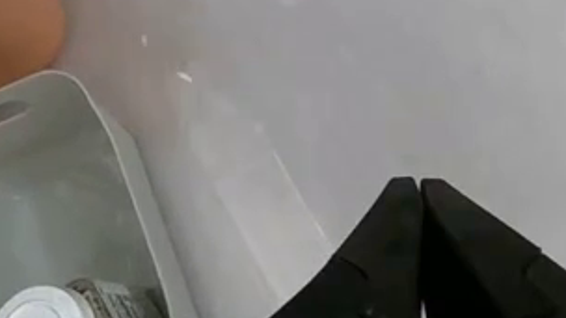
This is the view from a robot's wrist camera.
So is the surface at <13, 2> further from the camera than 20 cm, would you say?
yes
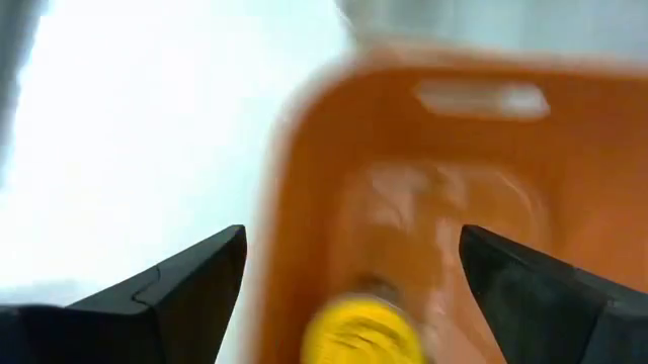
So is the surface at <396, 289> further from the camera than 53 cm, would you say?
no
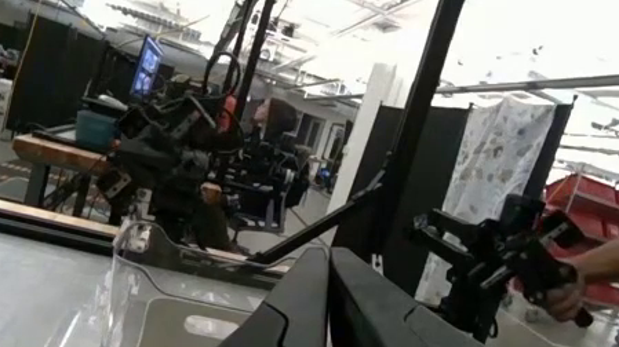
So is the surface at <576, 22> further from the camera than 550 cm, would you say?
no
